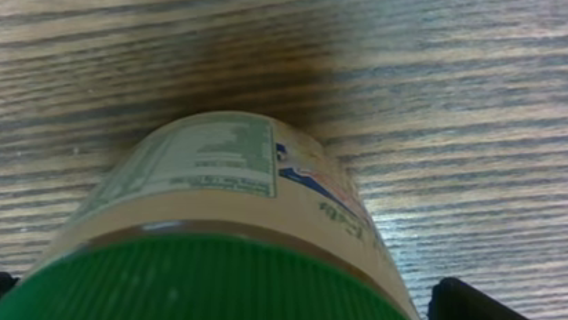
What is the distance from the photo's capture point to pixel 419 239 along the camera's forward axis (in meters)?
0.124

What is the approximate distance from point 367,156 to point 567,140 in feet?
0.160

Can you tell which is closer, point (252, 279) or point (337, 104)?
point (252, 279)

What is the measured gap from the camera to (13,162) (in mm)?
111

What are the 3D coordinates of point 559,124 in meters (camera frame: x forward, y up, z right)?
(0.116, 0.009, 0.067)

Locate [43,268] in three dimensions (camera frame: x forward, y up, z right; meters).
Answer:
(0.061, -0.015, -0.034)

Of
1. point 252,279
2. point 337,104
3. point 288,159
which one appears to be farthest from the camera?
point 337,104

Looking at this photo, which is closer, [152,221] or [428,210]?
[152,221]

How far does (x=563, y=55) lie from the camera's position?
11.0 centimetres

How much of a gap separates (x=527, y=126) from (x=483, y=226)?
0.028m

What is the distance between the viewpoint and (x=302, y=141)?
105 mm

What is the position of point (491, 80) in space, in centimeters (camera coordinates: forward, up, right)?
(11.1, 1.9, 4.9)

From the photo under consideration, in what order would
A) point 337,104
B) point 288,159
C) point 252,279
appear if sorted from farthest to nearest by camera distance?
1. point 337,104
2. point 288,159
3. point 252,279

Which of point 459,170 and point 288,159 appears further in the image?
point 459,170

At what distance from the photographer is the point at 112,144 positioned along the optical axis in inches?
4.35

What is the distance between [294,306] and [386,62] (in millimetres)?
71

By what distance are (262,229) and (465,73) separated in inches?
2.84

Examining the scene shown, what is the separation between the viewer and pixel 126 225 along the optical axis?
6.3cm

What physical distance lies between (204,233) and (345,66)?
63 millimetres

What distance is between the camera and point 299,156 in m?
0.095

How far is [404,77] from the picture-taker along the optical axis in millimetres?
109

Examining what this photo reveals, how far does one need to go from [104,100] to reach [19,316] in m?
0.064

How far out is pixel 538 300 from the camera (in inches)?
5.22
